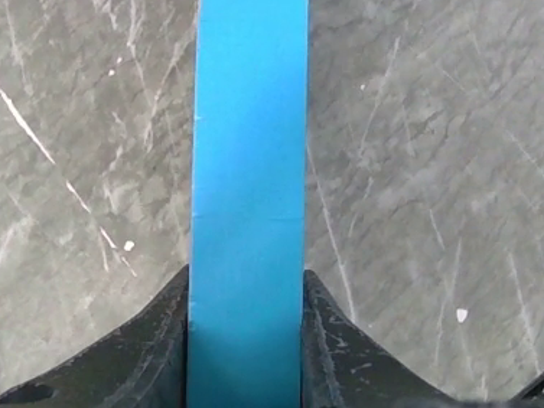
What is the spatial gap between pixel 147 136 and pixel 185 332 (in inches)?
13.50

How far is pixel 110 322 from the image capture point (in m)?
0.429

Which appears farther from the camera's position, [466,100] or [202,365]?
[466,100]

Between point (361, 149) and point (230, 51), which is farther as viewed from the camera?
point (361, 149)

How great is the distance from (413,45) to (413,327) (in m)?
0.208

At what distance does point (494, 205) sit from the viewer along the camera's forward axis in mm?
459

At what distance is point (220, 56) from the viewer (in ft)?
0.389

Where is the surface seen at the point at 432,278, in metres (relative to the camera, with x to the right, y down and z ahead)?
(0.117, 0.055, 0.452)

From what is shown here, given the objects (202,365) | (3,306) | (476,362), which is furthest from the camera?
(476,362)

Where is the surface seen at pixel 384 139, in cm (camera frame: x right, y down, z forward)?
(8.2, -4.7, 45.4)

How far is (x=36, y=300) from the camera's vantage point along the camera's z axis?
0.424 meters

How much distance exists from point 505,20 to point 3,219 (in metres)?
0.392

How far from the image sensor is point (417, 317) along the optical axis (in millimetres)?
449

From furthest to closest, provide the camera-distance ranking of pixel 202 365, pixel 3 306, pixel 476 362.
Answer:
pixel 476 362
pixel 3 306
pixel 202 365

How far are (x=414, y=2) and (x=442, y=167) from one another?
0.412 ft

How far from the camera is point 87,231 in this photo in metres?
0.430

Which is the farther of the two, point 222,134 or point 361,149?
point 361,149

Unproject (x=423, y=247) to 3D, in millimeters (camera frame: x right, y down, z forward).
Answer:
(110, 31, 452)

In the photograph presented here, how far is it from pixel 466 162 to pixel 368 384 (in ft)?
1.327

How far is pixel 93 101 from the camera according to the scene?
43.5 cm

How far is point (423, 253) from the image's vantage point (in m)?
0.452

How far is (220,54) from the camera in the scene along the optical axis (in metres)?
0.119

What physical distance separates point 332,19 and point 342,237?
0.159 metres
